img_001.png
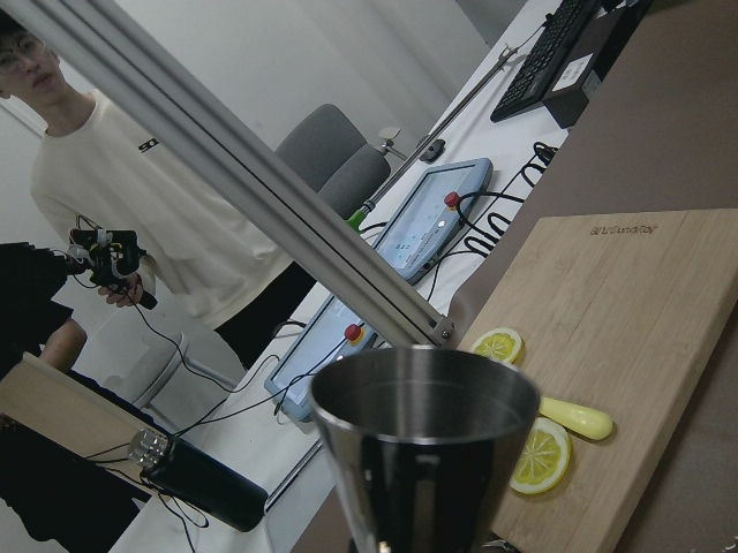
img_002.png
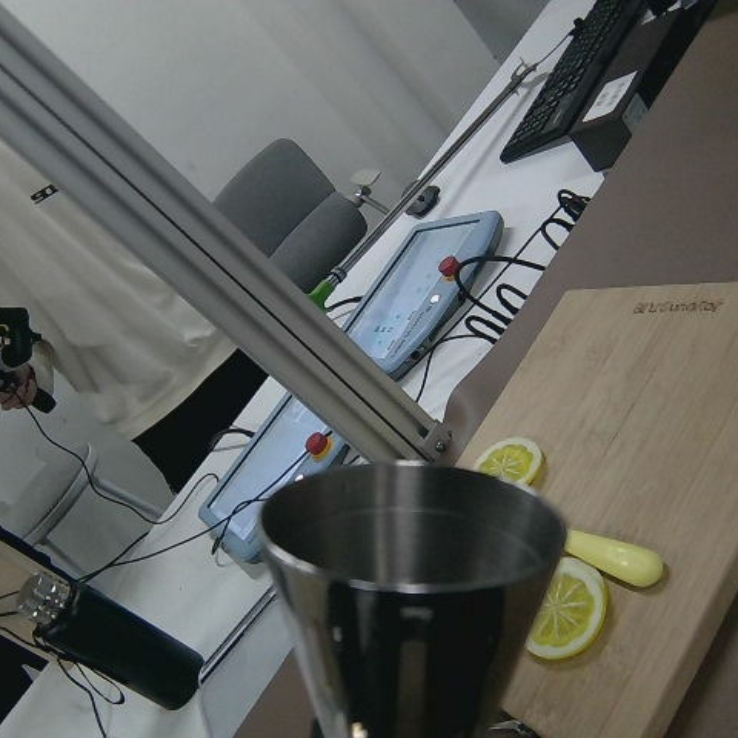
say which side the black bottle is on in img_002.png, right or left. Left.
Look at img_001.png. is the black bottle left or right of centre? Left.
